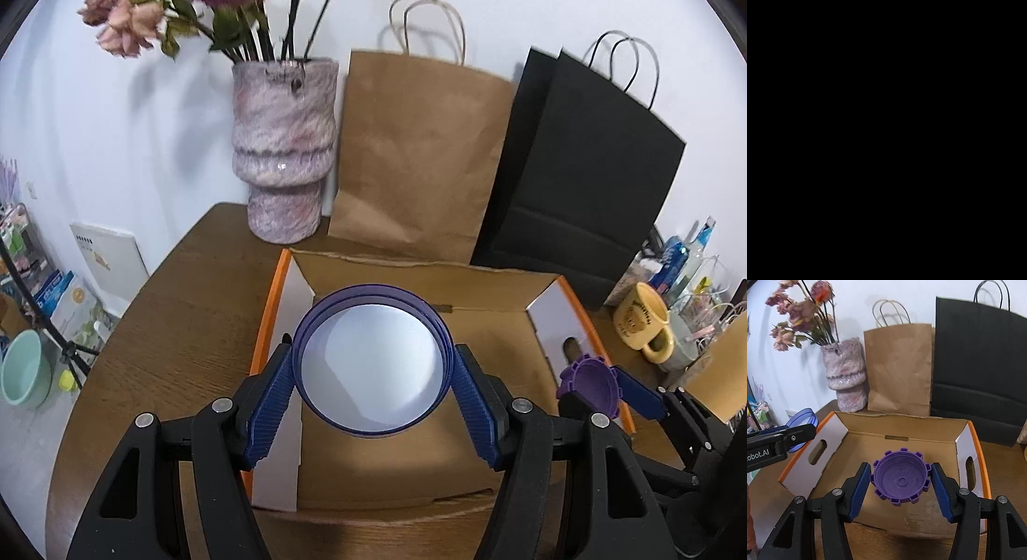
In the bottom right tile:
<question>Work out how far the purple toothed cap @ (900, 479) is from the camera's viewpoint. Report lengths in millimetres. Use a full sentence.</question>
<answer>From the lens, the purple toothed cap @ (900, 479) is about 110 mm away.</answer>
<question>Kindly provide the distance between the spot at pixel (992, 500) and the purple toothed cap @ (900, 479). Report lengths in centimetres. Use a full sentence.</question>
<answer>The vector from the spot at pixel (992, 500) to the purple toothed cap @ (900, 479) has a length of 7.6 cm.</answer>
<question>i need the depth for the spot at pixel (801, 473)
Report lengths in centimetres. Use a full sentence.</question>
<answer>From where the picture was taken, the spot at pixel (801, 473) is about 21.3 cm away.</answer>
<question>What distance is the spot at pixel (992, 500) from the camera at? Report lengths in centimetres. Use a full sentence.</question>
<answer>The estimated depth of the spot at pixel (992, 500) from the camera is 5.4 cm.</answer>
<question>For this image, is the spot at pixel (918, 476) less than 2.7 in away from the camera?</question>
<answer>Nope.</answer>
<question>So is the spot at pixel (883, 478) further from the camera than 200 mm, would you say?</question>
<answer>Nope.</answer>
